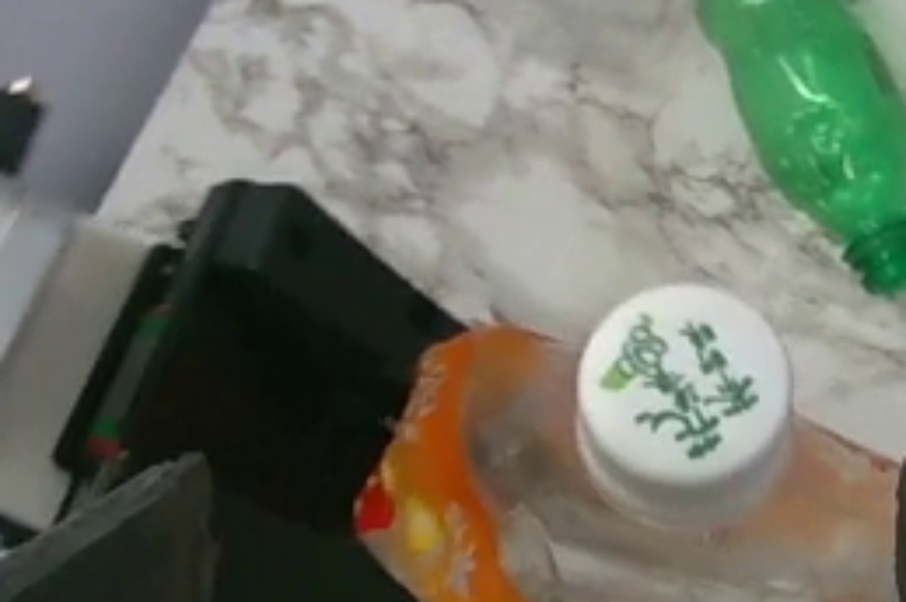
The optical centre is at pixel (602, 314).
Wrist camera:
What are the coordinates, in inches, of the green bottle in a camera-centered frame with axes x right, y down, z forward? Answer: (3.1, -3.4, 20.5)
